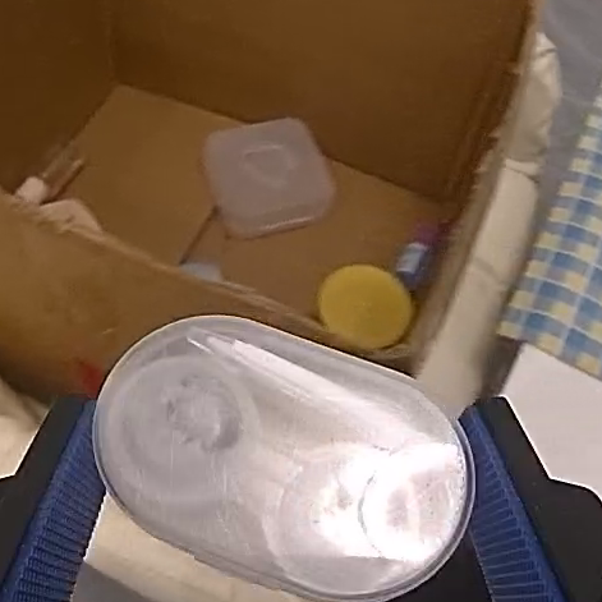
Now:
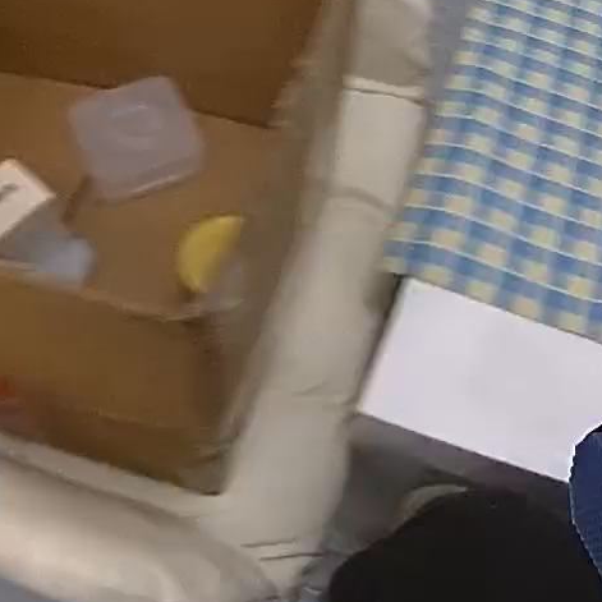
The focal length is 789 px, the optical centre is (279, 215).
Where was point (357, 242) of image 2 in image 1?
[470, 306]
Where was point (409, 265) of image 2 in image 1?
[525, 332]
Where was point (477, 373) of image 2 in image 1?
[578, 441]
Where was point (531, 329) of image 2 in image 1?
out of view
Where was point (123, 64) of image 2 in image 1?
[265, 100]
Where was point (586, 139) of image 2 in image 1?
out of view
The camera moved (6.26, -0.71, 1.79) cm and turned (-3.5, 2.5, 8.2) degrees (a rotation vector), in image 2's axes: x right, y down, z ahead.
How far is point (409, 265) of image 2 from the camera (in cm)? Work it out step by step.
In image 1: (525, 332)
Lens distortion: too large to triangulate
Depth: about 46.9 cm
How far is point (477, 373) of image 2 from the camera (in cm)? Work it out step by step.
In image 1: (578, 441)
Lens distortion: too large to triangulate
Depth: about 43.1 cm
